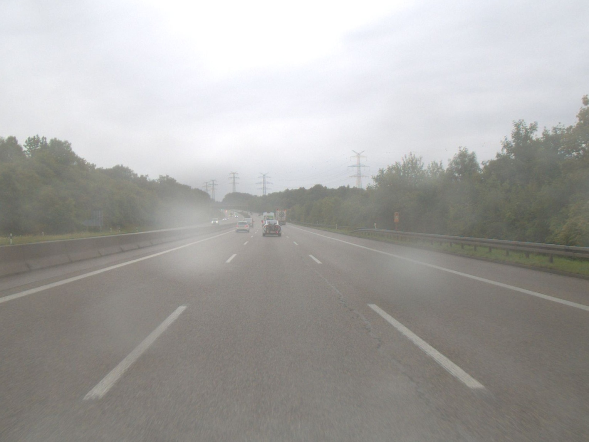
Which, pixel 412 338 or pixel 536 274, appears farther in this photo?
pixel 536 274

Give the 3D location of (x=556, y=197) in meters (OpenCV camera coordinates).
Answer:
(12.15, -1.05, 29.04)

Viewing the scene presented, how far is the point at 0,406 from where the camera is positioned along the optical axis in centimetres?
516

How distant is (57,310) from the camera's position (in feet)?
35.4

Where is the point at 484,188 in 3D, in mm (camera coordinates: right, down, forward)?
(11822, -1936, 38869)

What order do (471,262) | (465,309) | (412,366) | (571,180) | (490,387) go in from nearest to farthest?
(490,387) < (412,366) < (465,309) < (471,262) < (571,180)

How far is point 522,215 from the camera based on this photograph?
32636mm

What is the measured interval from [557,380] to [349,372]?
2042 millimetres

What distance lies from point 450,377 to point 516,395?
812 mm

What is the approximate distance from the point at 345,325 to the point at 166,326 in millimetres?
2670

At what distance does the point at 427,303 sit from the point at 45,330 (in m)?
7.04

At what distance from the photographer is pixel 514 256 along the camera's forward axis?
25544 mm

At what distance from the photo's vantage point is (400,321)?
994cm

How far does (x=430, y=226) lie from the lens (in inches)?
2175

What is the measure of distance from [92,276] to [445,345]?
12112 mm

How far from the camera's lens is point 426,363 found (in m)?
6.91

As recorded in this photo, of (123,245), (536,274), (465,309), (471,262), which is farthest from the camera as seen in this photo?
(123,245)

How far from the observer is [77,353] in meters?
7.25

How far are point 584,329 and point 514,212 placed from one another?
27.1 meters

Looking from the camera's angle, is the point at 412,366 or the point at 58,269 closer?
the point at 412,366

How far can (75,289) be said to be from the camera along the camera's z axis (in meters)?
14.1

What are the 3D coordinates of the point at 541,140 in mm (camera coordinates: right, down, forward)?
(16204, -5025, 41062)

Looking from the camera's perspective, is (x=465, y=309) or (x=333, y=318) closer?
(x=333, y=318)
